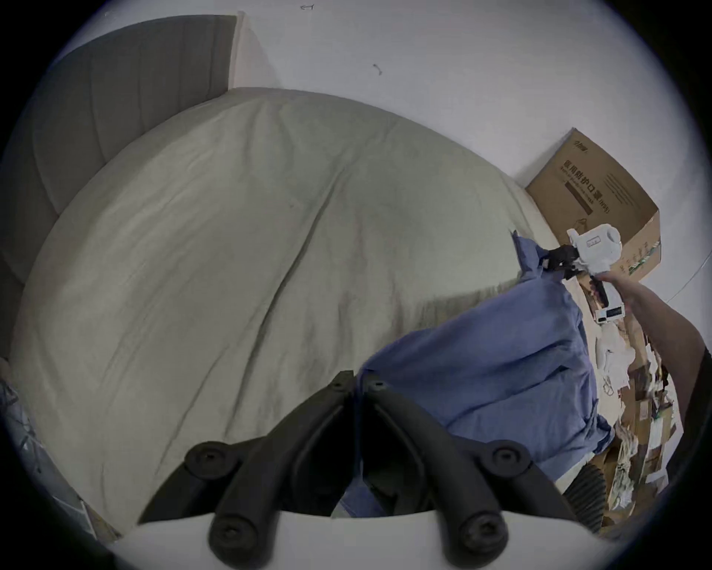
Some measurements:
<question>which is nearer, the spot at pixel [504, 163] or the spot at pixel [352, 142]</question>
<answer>spot at pixel [352, 142]</answer>
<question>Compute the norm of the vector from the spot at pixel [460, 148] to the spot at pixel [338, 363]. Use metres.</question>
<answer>0.910</answer>
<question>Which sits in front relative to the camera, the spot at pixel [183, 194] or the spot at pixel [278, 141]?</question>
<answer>spot at pixel [183, 194]</answer>
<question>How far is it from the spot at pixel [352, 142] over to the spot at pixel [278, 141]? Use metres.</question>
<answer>0.152</answer>
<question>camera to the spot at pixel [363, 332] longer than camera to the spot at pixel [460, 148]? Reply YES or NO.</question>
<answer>NO.</answer>
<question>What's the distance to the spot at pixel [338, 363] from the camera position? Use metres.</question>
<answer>0.161</answer>
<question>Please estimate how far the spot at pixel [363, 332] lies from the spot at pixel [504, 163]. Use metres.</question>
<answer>1.115</answer>
